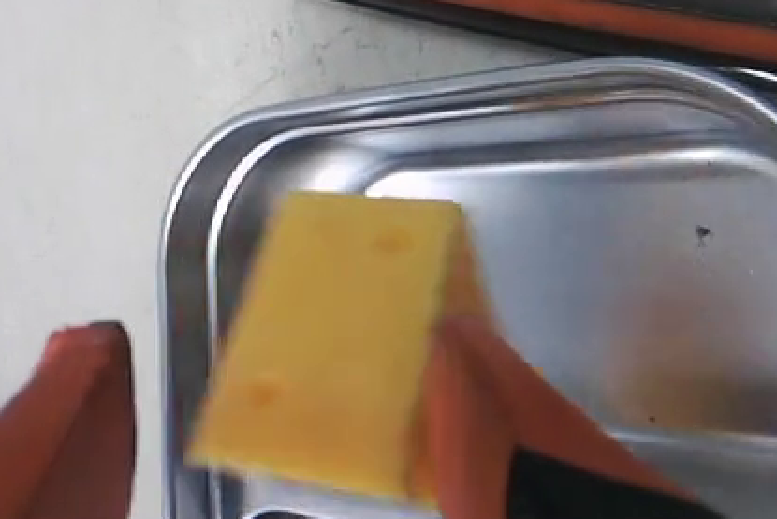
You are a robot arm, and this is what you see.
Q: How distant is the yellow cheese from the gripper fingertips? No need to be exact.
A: About 14mm.
